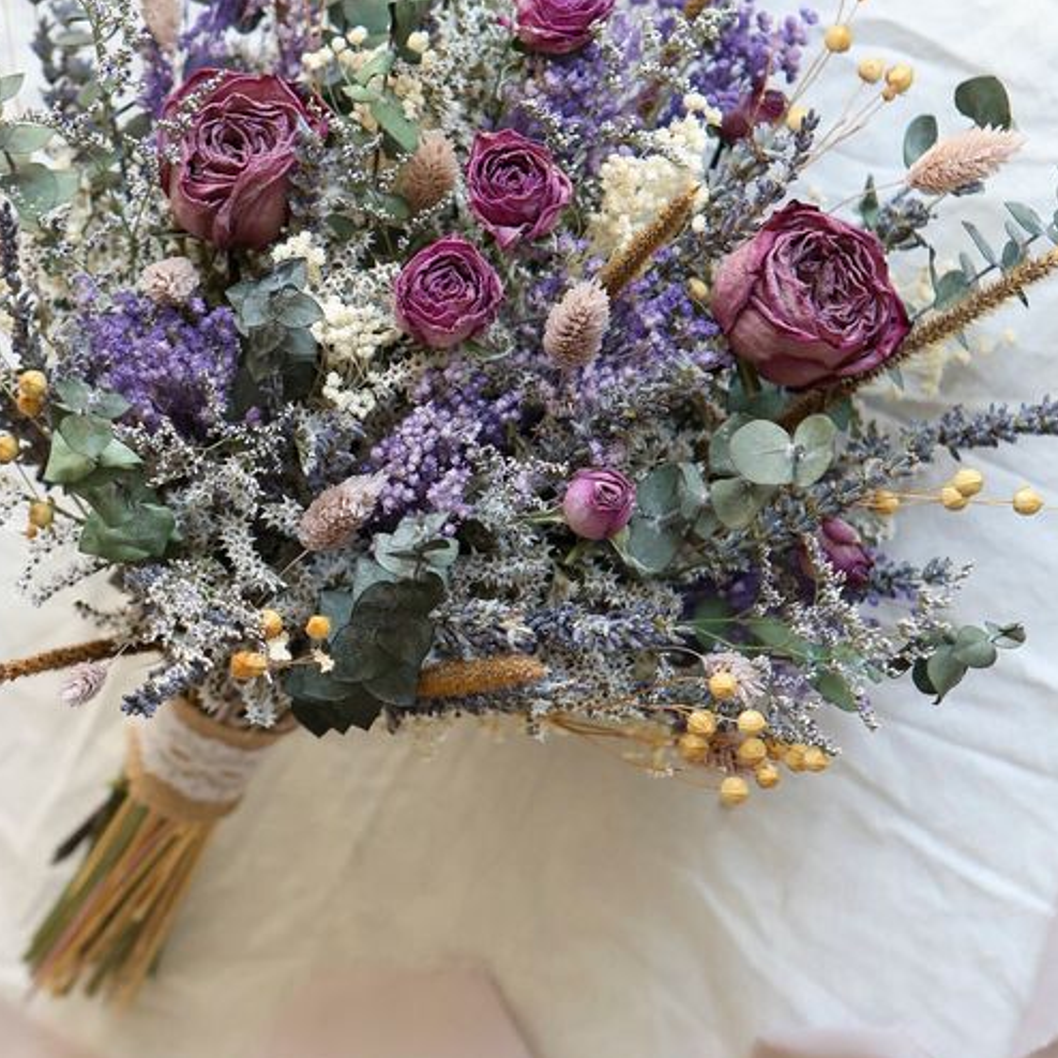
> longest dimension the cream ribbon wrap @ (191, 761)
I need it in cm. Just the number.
4.9
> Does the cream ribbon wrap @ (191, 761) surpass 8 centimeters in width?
nope
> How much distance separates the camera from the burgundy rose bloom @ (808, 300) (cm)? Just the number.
77.6
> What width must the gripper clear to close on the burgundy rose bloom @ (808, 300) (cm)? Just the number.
4.8
